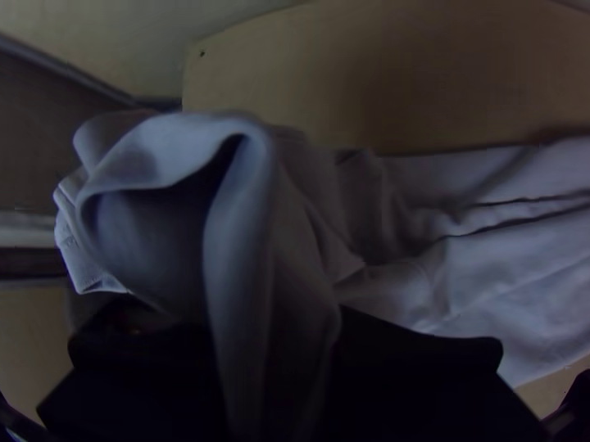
From where this photo was taken, how far away is the point at (502, 253)? -> 6.3 inches
How far into the scene is the point at (498, 203), counting from the camera? -> 6.6 inches
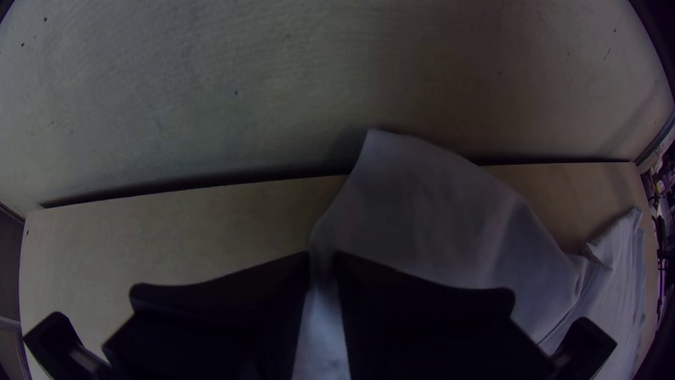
From where this photo was taken, how far away is the point at (242, 188)? -> 5.6 inches
How far into the scene is the point at (360, 129), counting from the camera? -> 5.4 inches
